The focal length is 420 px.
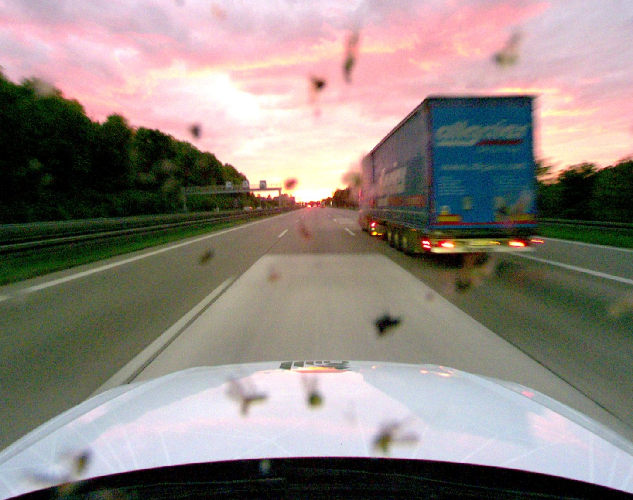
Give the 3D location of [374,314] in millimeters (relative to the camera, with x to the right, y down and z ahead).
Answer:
(781, 847, 5854)

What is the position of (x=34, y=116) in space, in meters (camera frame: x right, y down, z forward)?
(-40.00, -18.75, 57.67)

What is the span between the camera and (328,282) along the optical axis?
8336 mm

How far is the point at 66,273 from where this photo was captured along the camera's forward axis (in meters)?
9.86

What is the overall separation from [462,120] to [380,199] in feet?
28.2

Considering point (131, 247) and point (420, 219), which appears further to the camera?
point (131, 247)

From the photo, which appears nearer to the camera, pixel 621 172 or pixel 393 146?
pixel 393 146

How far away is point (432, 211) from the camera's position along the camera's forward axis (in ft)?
30.9

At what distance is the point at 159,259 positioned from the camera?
12099 mm

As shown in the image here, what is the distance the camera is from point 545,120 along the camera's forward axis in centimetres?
858

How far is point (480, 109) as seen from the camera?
27.9 ft

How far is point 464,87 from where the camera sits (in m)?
8.41

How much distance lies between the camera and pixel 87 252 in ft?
42.3

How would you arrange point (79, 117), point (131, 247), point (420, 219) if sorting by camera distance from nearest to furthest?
point (420, 219)
point (131, 247)
point (79, 117)

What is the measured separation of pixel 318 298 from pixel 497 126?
5201mm

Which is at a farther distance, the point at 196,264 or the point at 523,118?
the point at 196,264

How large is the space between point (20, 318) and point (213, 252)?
318 inches

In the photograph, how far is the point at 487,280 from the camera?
8.24 meters

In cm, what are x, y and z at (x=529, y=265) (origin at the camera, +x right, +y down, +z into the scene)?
(502, 32, 1016)

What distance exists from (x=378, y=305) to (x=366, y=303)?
0.57 feet

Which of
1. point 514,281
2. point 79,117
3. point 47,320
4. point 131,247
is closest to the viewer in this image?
point 47,320

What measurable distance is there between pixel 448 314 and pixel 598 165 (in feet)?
257

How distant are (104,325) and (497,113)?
7.97 meters
